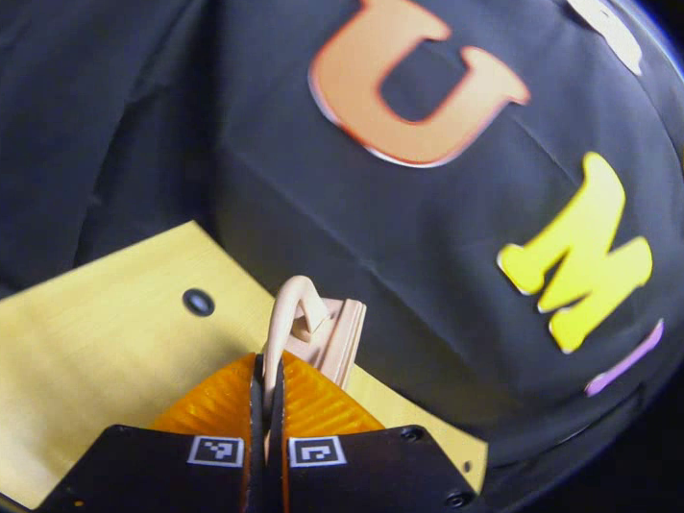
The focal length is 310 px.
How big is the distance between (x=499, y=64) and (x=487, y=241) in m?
0.30

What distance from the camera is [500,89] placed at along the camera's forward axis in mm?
336

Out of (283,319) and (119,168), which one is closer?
(283,319)

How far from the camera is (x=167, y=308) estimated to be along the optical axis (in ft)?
1.14

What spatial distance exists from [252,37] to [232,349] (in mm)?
515

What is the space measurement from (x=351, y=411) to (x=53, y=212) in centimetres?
60.1

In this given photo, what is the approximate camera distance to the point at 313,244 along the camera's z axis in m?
0.46

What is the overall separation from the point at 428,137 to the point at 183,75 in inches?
15.41

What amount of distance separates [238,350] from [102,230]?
43.5cm

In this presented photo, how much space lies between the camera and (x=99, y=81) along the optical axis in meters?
0.26

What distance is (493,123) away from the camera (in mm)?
357

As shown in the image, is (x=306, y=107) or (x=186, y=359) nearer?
(x=186, y=359)

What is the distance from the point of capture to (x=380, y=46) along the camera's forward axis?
0.34 m

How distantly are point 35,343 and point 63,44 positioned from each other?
0.43 meters

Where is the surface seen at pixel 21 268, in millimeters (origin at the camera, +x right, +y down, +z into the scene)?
(-646, 58, 364)

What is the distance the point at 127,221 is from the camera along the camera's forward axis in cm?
50.3

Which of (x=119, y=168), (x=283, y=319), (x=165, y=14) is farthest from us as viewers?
(x=119, y=168)

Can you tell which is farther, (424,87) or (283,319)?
(424,87)

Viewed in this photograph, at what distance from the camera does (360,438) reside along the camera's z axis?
2.91 inches

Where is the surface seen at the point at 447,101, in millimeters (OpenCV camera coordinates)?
(159, -234, 356)

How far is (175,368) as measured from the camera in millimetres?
294

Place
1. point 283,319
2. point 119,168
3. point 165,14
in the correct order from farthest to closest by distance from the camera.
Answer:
1. point 119,168
2. point 165,14
3. point 283,319

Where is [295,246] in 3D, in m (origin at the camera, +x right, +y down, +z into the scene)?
(-0.072, -0.017, 0.469)
